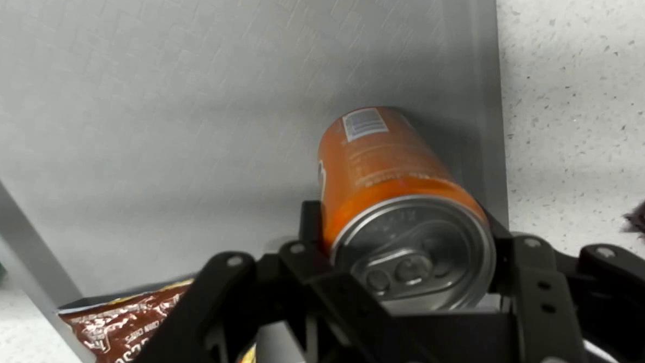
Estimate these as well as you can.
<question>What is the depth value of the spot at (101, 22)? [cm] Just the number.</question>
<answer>19.4</answer>
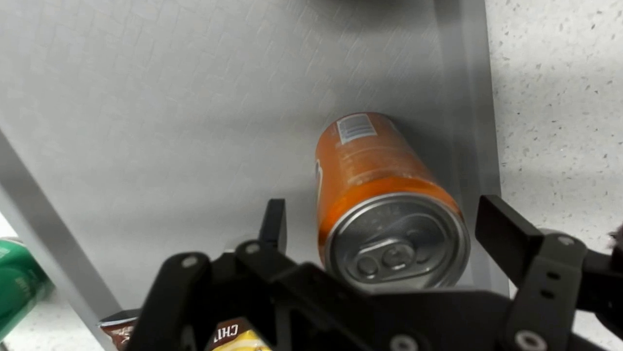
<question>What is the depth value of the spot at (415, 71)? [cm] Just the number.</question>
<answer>20.4</answer>
